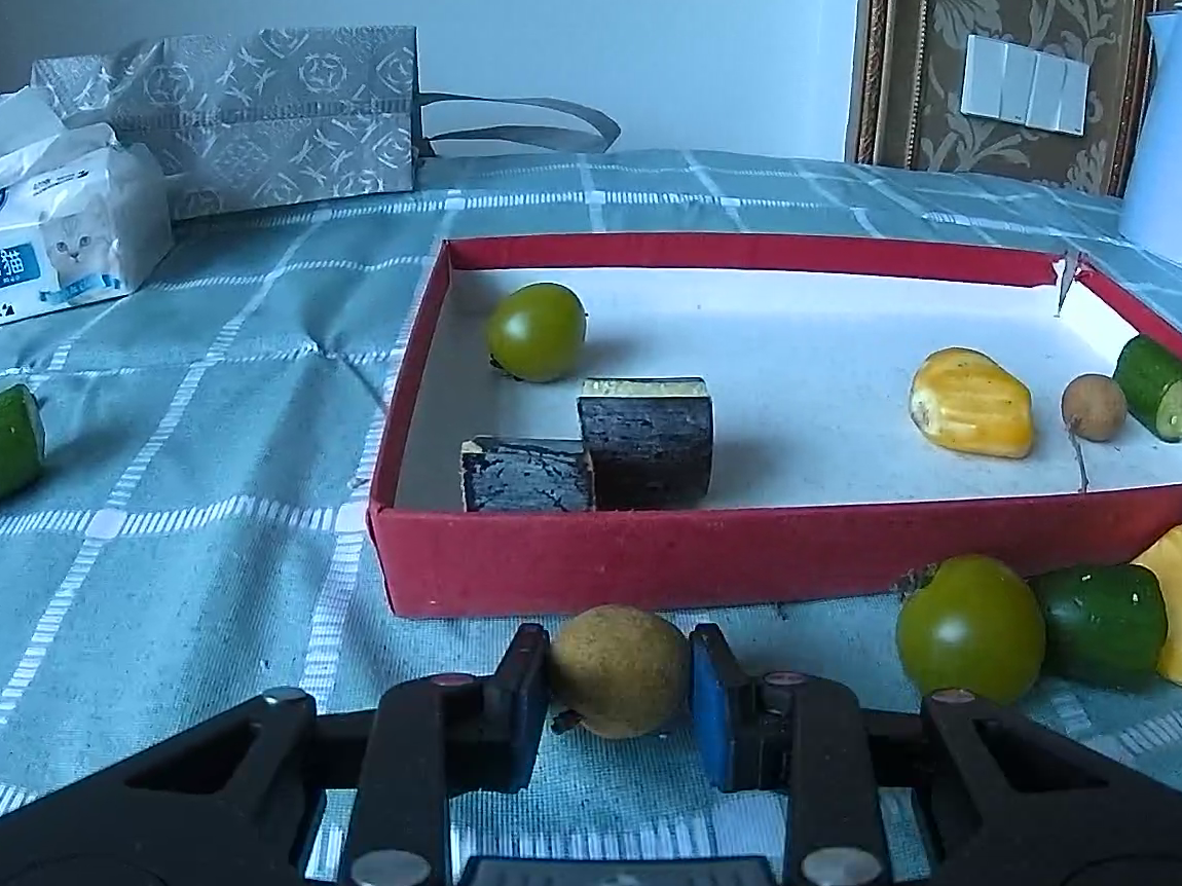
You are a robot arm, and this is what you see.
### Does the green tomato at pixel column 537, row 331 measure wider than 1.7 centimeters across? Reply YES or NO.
YES

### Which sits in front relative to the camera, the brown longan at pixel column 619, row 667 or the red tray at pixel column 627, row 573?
the brown longan

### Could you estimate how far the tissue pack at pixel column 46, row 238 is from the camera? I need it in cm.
31.9 centimeters

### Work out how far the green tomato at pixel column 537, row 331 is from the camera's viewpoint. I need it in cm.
26.1 centimeters

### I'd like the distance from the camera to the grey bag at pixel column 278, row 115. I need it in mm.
445 millimeters

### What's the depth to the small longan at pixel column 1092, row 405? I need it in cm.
25.1 centimeters

